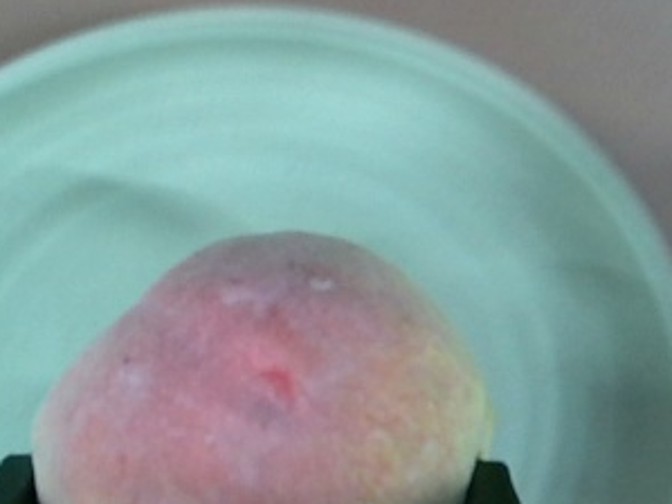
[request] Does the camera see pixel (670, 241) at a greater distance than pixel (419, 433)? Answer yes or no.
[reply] yes
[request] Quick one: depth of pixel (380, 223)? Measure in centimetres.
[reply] 22.1cm from the camera.
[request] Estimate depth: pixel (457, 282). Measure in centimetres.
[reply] It's about 22.8cm away.
